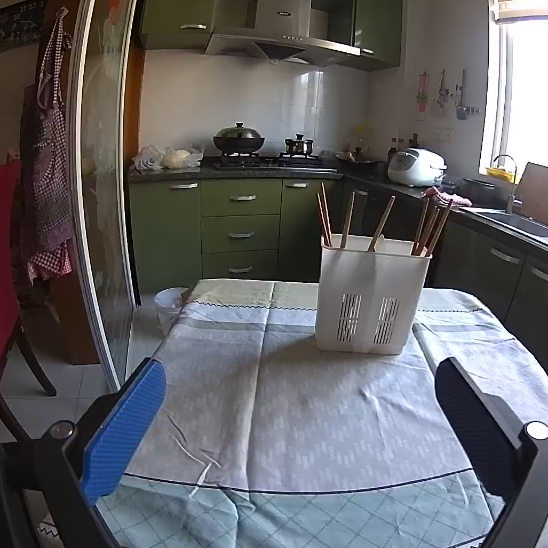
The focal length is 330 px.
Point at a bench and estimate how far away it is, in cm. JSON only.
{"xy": [302, 433], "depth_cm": 32.5}
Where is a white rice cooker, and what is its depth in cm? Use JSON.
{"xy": [415, 167], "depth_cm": 162.4}
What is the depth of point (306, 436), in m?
0.321
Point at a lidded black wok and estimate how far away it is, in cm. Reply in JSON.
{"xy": [239, 139], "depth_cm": 181.6}
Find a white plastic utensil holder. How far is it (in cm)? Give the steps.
Position in the image: (372, 294)
Endpoints: (318, 291), (419, 298)
Size in the image = √((419 − 318)² + (298 − 291)²) = 101 px
Real size ≈ 13.7 cm
Depth = focal length × real size ÷ size in the image = 330 × 13.7 ÷ 101 = 44.8 cm
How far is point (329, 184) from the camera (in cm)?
195.3
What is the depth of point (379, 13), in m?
1.735
